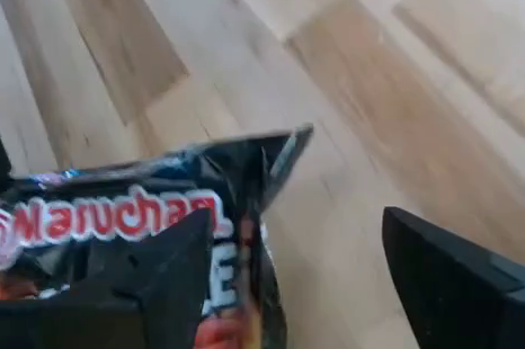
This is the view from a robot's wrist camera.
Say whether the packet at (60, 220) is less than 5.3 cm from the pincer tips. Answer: no
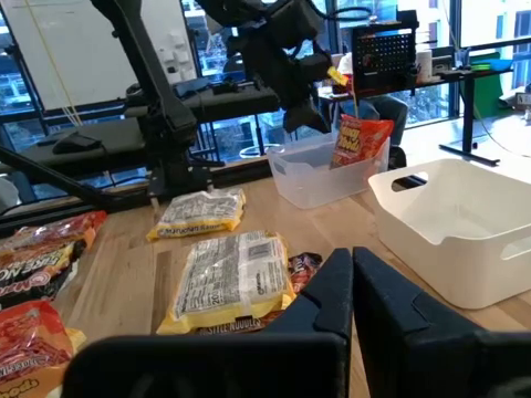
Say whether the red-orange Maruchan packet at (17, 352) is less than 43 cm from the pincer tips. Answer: yes
